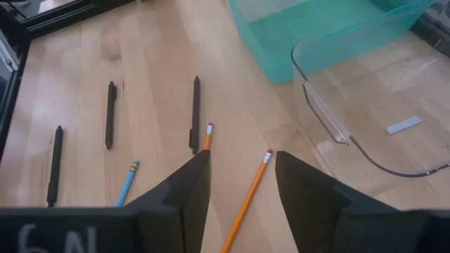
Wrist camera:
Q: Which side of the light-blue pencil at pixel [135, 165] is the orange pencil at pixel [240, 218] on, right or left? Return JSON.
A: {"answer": "right"}
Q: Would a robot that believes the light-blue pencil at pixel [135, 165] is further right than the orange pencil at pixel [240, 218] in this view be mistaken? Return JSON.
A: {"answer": "yes"}
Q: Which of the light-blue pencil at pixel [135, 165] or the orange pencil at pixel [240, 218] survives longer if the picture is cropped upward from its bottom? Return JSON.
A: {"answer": "the light-blue pencil"}
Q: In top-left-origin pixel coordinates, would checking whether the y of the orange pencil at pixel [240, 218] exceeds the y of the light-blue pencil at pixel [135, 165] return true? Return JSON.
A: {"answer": "yes"}
